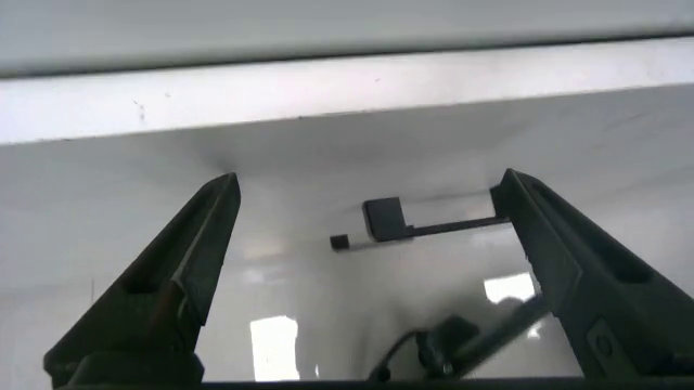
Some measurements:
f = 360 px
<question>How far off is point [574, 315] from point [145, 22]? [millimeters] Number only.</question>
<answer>132</answer>
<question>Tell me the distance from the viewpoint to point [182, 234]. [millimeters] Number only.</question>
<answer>96</answer>
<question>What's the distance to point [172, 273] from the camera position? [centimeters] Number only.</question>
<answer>8.6</answer>
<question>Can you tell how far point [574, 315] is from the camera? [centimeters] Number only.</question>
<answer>9.0</answer>
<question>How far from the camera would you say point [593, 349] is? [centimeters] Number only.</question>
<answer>8.3</answer>
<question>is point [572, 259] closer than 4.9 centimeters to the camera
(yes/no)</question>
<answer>no</answer>
